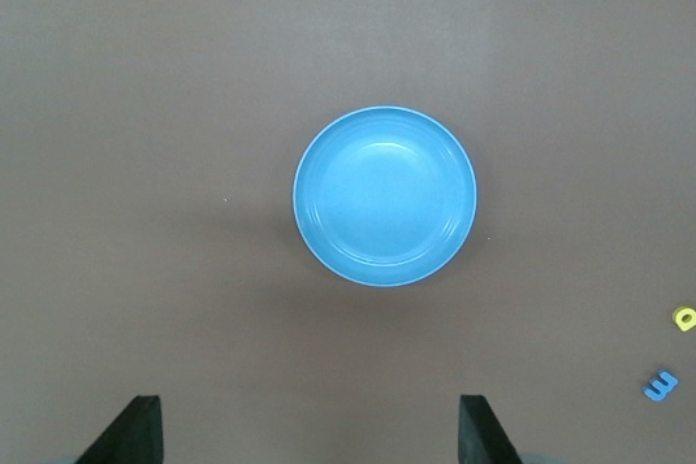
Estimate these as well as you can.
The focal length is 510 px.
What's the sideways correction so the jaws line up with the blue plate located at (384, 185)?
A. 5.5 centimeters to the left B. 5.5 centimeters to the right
B. 5.5 centimeters to the right
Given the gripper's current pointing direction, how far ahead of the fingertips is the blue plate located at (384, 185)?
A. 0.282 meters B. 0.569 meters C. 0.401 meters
C. 0.401 meters
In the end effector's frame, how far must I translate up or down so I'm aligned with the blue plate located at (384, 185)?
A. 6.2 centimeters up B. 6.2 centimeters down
A. 6.2 centimeters up
